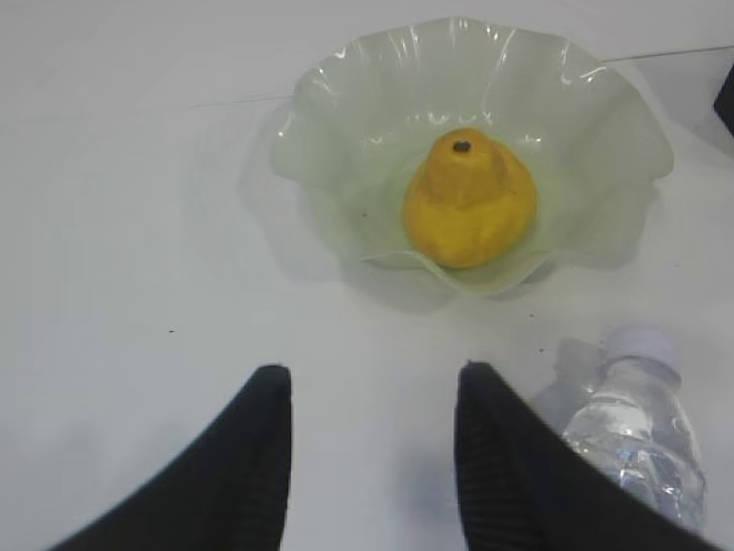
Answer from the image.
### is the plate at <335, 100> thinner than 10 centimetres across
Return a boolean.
false

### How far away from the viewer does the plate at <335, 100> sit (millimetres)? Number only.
414

